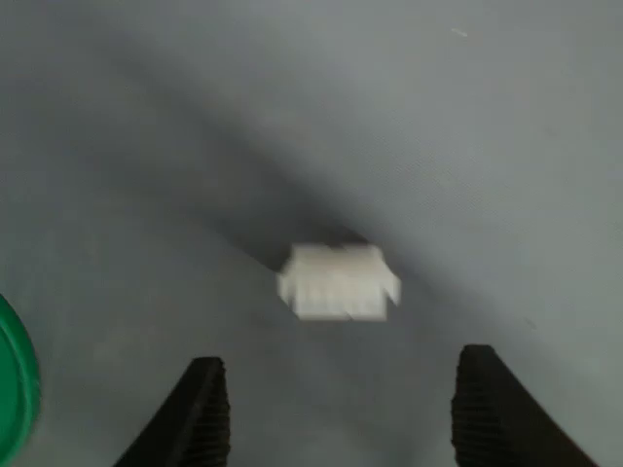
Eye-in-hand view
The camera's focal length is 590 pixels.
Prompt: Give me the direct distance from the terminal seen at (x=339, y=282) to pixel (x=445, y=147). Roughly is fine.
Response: 46 mm

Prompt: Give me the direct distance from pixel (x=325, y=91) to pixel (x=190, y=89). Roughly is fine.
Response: 35 mm

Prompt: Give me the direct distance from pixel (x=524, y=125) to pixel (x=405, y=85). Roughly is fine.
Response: 33 mm

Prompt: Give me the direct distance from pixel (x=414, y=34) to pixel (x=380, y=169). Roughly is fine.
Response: 35 mm

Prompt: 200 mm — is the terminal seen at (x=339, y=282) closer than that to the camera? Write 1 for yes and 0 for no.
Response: 1

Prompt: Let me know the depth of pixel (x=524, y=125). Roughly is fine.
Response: 155 mm

